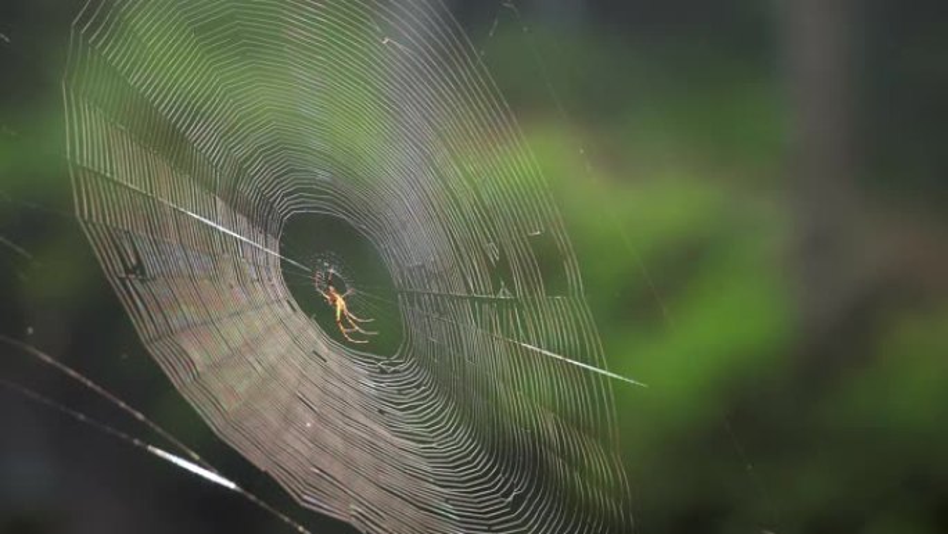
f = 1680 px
distance camera the spider at [343, 309]
Use centimetres. Just the number. 44.6
